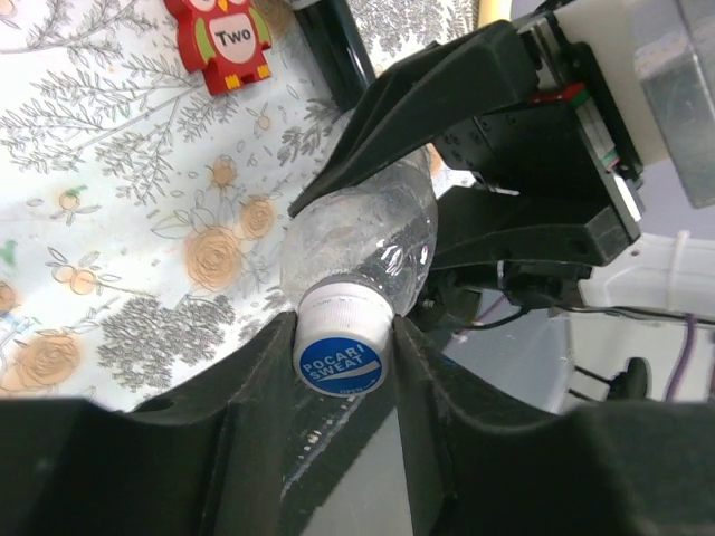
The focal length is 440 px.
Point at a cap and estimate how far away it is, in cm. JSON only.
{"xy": [343, 332], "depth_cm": 12.2}
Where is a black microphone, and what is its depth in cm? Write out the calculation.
Location: (326, 21)
Edge pixels: (314, 56), (359, 34)
Size in pixels = √((359 - 314)² + (56 - 34)²) = 50 px
Real size ≈ 3.4 cm
Distance = focal length × real size / size in pixels = 440 × 3.4 / 50 = 29.9 cm
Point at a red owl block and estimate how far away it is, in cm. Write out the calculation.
Location: (221, 34)
Edge pixels: (178, 51), (265, 26)
Size in pixels = √((265 - 178)² + (51 - 26)²) = 91 px
Real size ≈ 5.5 cm
Distance = focal length × real size / size in pixels = 440 × 5.5 / 91 = 26.6 cm
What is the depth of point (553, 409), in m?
0.878
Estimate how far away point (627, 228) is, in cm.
14.9
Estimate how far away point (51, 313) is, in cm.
22.0
